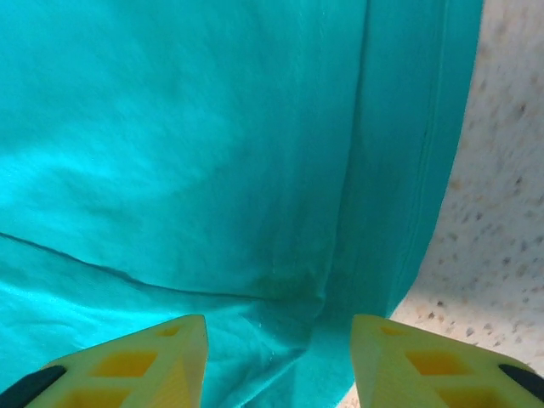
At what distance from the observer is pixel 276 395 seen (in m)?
0.129

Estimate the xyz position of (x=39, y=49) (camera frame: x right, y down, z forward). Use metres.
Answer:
(-0.078, -0.052, 0.109)

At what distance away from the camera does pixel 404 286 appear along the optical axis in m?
0.114

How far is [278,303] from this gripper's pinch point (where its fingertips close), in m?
0.028

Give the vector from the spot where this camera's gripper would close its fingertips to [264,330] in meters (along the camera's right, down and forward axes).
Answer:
(-0.004, 0.010, 0.027)

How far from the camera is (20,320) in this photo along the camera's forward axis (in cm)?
13.0

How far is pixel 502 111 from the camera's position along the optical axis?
100 mm

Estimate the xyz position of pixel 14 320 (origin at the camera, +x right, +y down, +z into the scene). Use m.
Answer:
(-0.102, 0.045, 0.130)

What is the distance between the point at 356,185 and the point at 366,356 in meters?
0.052

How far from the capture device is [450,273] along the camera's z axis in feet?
0.367

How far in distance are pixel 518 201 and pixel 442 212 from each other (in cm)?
2.3

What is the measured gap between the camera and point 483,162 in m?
0.104

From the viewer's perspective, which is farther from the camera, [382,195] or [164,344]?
[382,195]

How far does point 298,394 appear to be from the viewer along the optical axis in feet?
0.421

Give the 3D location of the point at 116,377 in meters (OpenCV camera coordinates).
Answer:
(-0.029, 0.032, 0.061)

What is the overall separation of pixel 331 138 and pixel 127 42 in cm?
7.3

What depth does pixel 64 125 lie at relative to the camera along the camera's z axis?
113 mm

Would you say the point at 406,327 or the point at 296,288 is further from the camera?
the point at 296,288

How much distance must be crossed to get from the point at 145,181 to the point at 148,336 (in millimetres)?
56

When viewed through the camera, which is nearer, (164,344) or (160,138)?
(164,344)

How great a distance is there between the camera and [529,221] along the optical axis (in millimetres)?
105

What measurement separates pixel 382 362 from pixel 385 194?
0.182 feet

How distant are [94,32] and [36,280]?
92 millimetres

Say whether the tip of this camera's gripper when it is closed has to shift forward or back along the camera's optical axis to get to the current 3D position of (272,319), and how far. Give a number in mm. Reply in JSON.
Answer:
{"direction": "forward", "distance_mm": 27}

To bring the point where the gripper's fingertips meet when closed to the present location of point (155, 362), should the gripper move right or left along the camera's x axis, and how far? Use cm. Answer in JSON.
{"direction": "left", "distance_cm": 2.5}
